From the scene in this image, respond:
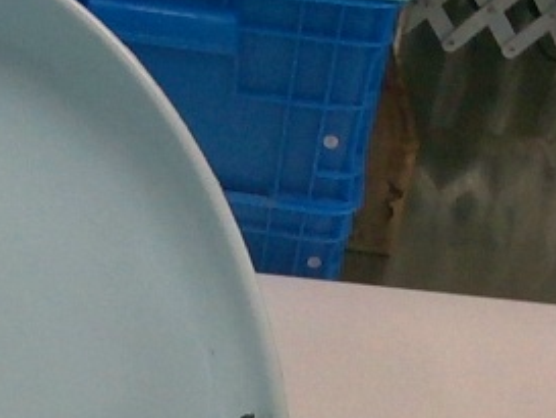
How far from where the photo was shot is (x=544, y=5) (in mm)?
1516

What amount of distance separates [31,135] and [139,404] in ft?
0.15

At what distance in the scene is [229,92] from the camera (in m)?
0.60

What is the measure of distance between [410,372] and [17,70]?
0.48 metres

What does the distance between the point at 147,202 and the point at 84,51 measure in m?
0.02

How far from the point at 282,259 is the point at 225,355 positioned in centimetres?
56.6

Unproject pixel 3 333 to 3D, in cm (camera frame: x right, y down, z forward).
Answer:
(-4.2, 1.9, 12.0)

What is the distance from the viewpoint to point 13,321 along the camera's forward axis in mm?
120

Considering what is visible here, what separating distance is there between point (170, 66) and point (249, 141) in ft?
0.27

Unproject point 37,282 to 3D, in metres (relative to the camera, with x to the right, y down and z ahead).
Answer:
(-0.036, 0.011, 0.120)

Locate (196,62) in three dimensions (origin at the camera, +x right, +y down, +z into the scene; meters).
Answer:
(-0.060, -0.105, 0.592)

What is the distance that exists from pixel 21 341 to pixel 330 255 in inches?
21.91

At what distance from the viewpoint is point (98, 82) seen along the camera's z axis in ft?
0.36

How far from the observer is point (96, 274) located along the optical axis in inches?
4.60

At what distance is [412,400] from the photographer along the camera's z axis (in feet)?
1.78

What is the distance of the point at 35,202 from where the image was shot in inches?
4.80

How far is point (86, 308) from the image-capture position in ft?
0.38

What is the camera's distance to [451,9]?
1.58 meters
